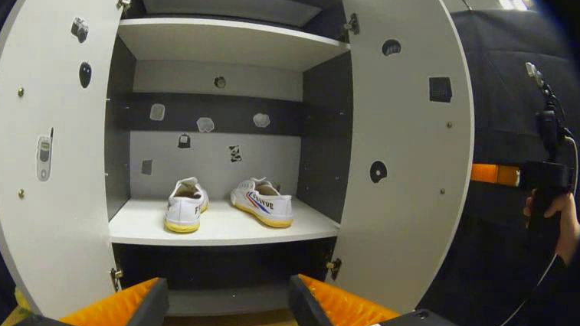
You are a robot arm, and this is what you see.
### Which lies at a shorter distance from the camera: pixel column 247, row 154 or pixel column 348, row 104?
Pixel column 348, row 104

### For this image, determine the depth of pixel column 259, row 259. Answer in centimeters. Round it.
64 cm

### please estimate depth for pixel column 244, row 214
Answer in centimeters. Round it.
55 cm

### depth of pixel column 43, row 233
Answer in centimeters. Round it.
14 cm

